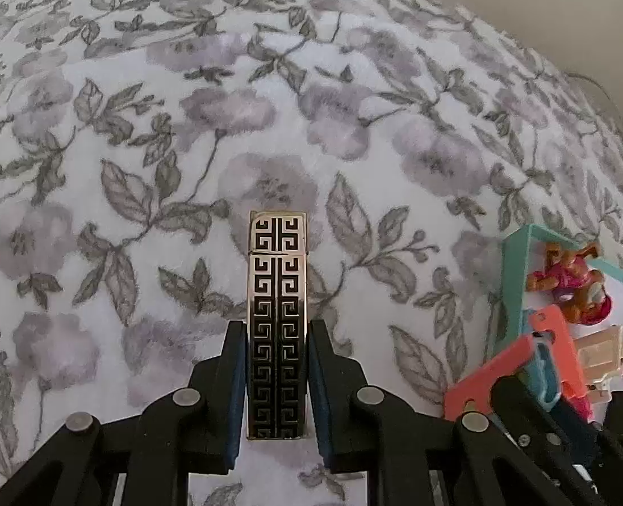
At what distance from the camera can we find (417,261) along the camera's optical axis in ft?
0.712

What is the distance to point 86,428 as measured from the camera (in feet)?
0.199

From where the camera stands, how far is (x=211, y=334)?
181 mm

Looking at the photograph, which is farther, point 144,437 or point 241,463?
point 241,463

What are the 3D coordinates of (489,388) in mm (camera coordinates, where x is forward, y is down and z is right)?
(154, 70, 93)

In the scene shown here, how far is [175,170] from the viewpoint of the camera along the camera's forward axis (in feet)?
0.677

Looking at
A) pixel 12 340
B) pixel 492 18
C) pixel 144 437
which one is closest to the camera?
pixel 144 437

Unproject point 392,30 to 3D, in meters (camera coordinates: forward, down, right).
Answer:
(0.282, -0.213, 0.085)

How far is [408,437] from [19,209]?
0.256 metres

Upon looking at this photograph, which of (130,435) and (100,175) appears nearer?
(130,435)

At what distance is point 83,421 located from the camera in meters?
0.062

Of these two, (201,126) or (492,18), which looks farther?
(492,18)

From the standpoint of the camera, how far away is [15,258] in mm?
167

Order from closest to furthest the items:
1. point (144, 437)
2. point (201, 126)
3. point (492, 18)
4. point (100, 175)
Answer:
1. point (144, 437)
2. point (100, 175)
3. point (201, 126)
4. point (492, 18)

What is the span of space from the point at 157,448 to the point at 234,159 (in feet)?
0.614

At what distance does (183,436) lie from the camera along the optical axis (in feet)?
0.224

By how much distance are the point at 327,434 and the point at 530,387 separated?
111 millimetres

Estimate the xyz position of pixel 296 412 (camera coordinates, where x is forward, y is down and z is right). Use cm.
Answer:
(10.8, 5.3, -0.4)

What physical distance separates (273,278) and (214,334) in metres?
0.084

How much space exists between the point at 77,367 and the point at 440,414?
217mm

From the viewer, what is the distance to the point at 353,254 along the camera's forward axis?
210 mm

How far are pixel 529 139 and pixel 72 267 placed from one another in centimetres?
38.3

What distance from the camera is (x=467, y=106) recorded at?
10.67 inches
